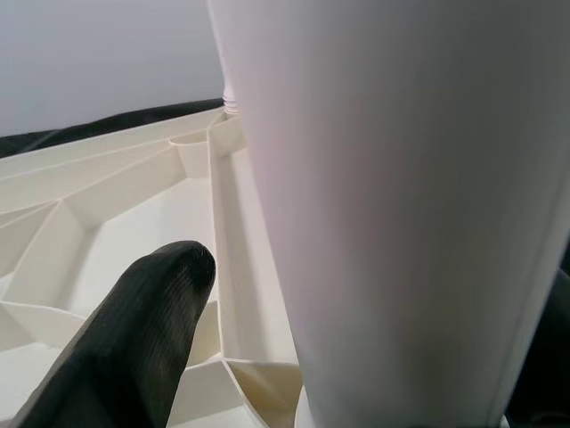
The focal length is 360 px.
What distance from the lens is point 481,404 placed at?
64mm

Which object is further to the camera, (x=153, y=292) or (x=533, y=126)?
(x=153, y=292)

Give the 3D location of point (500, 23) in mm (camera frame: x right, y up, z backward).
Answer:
(22, 19, -37)

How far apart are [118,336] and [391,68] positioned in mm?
57

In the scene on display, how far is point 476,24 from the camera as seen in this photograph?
0.036 metres

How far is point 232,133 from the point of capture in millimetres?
299

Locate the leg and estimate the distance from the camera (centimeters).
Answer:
[392,205], 4.6 centimeters

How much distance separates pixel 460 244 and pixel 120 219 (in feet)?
0.880

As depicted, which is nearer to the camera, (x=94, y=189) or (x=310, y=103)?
(x=310, y=103)

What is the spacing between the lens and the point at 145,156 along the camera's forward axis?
29.3 cm

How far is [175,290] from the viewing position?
2.86 inches

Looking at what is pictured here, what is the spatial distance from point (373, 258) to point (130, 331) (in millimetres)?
42

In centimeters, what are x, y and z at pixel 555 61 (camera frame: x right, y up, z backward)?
(3.2, 1.8, -4.2)

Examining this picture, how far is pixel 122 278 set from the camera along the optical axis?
0.080m

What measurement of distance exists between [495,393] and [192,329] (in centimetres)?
6.0

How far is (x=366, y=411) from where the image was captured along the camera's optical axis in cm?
6.5

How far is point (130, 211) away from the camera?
280 mm
